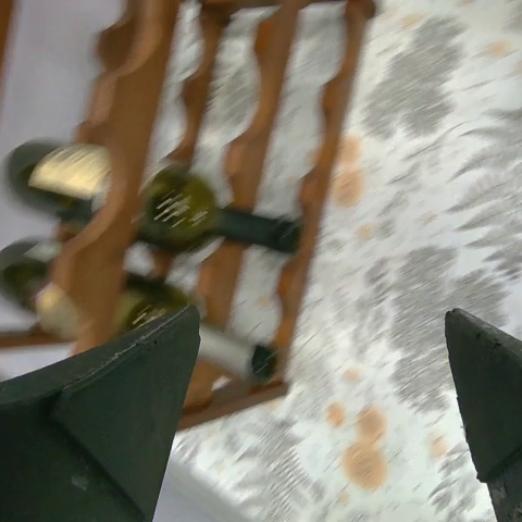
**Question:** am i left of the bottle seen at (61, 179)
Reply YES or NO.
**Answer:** NO

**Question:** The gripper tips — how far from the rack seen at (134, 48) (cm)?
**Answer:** Roughly 20.8cm.

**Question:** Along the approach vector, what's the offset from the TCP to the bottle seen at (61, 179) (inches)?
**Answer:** About 7.8in along the axis.

